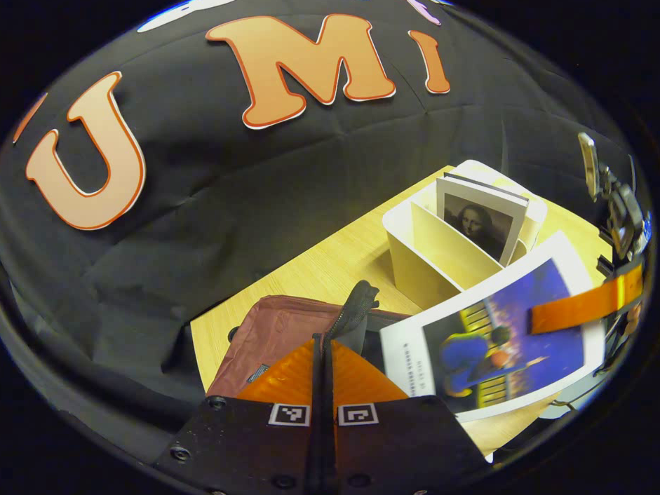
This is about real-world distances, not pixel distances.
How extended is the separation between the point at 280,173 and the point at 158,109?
11.23 inches

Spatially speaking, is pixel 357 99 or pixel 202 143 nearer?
pixel 202 143

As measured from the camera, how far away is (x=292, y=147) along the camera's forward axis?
1.312 feet

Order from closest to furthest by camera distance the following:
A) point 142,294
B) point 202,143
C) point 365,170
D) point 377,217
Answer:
1. point 202,143
2. point 142,294
3. point 365,170
4. point 377,217

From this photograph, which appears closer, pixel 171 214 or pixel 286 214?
pixel 171 214

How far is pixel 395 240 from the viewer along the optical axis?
0.376 meters

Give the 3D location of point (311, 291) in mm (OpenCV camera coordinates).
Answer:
(-44, 121, 534)

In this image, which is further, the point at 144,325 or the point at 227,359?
the point at 144,325

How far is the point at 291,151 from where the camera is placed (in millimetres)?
405

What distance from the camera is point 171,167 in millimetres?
288

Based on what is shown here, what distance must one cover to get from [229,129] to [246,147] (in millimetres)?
54

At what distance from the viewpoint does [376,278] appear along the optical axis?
521 mm

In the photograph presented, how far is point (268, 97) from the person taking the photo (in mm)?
296

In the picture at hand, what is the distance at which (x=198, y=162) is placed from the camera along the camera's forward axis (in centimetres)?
31.3

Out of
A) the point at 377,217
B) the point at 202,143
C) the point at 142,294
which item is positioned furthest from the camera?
the point at 377,217

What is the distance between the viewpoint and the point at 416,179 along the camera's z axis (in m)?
0.713

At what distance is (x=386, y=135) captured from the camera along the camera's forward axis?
1.654 ft

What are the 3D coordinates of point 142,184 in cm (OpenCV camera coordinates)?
(-31.4, -12.7, 26.7)

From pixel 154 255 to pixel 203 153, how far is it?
0.256m

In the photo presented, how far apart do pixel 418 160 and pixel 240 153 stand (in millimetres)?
560

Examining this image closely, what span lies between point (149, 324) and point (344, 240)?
611 mm

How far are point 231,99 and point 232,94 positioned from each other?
0.012 meters

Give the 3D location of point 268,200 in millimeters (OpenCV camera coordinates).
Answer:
(-130, -114, 455)
